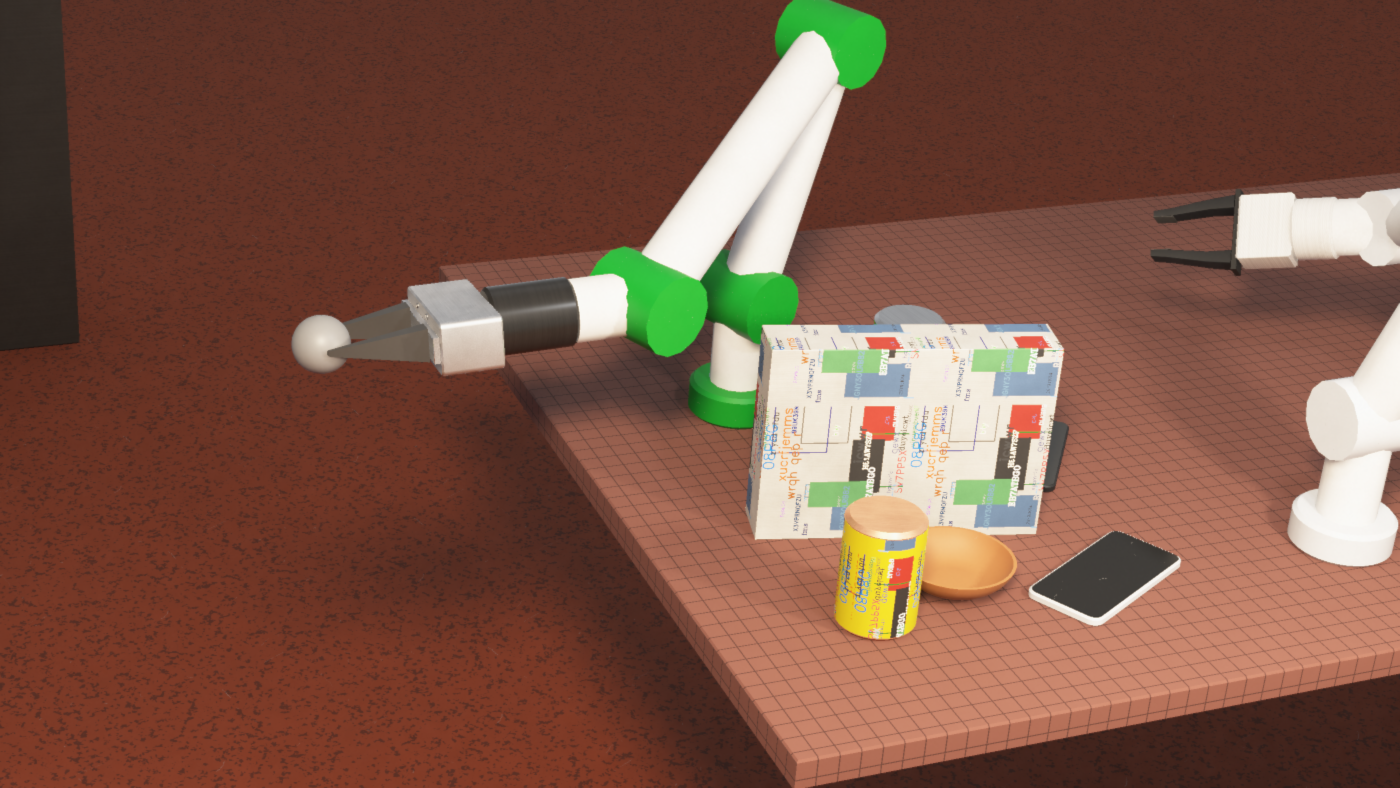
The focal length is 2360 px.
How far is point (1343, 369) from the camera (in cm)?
265.6
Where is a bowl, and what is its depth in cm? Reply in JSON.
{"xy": [965, 563], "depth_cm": 220.4}
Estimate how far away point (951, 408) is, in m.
2.19
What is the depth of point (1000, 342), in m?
2.19
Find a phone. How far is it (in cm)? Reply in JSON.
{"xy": [1104, 578], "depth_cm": 219.2}
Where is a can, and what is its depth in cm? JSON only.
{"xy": [880, 567], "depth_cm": 204.6}
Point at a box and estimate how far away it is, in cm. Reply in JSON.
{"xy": [902, 424], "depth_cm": 219.4}
